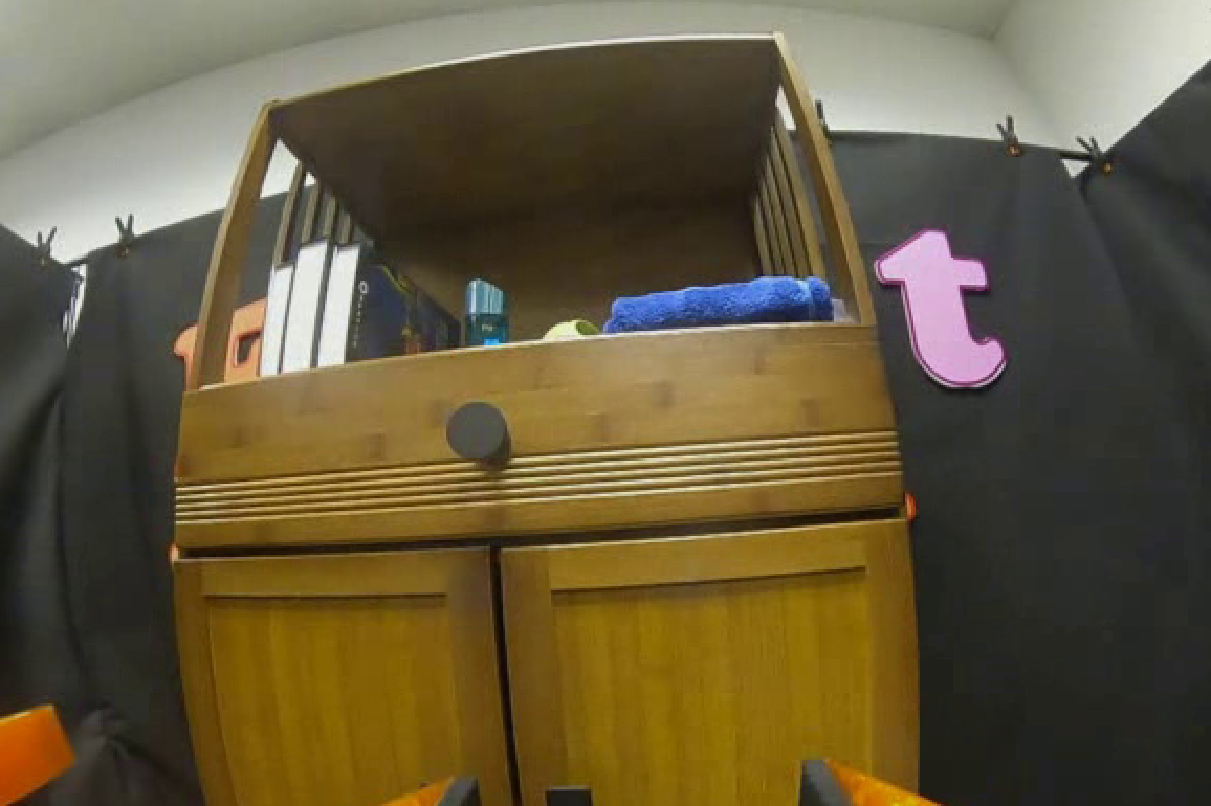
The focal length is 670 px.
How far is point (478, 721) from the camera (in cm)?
43.9
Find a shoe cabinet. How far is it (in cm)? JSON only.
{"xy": [545, 560], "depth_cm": 44.6}
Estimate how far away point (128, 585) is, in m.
0.91
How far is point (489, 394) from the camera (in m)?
0.48
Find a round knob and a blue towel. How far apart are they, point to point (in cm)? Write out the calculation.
Round knob: pixel (478, 432), depth ~ 43.0 cm
Blue towel: pixel (723, 304), depth ~ 50.7 cm
Gap in the image plane ~ 21.3 cm
Depth gap = 50.7 - 43.0 = 7.7 cm
Straight-line distance = sqrt(gap in the image plane**2 + depth gap**2) = sqrt(21.3**2 + 7.7**2) = 22.6 cm
